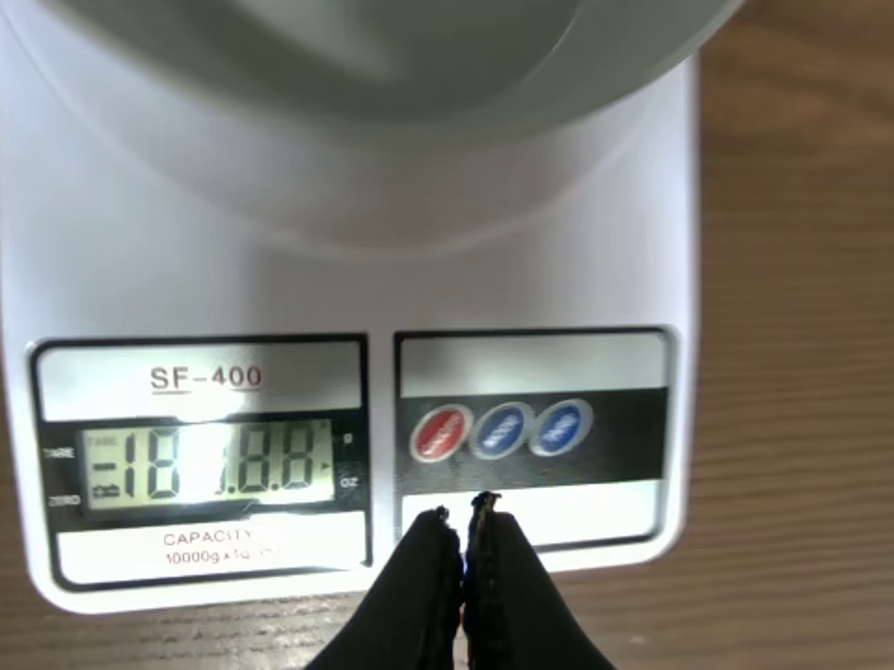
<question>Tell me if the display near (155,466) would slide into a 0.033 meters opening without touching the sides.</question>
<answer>yes</answer>
